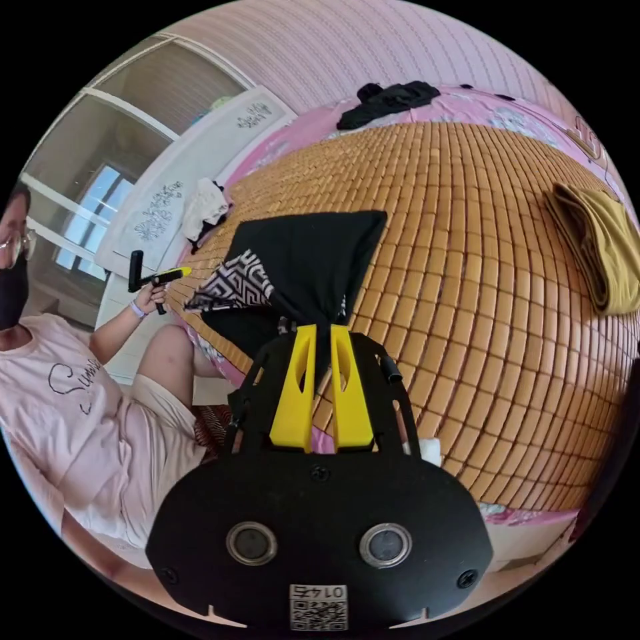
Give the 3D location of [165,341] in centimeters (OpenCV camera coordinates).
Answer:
(-49.1, 4.7, 48.4)

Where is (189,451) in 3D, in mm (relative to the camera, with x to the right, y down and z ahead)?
(-282, 273, 300)

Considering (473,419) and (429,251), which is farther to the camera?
(429,251)

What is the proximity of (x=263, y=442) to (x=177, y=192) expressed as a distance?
50.73 inches

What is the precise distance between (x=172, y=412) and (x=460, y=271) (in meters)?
0.603

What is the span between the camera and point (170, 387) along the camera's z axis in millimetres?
385

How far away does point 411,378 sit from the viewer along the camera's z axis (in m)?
0.171

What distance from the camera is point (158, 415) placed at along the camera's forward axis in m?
0.307

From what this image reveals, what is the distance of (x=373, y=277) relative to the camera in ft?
0.752

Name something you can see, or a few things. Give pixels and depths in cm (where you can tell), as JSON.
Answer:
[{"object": "black long sleeve", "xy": [314, 251], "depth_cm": 27.7}, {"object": "mustard garment", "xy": [601, 247]}, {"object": "person", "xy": [87, 413]}]

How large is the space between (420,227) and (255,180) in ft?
2.540

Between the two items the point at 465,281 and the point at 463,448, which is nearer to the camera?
the point at 463,448

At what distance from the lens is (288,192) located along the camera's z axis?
42.5 cm

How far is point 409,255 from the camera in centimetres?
21.1

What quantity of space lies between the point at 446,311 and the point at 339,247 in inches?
6.52

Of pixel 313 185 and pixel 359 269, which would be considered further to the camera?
pixel 313 185

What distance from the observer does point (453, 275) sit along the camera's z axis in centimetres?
17.5

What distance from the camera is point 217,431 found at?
0.414 meters
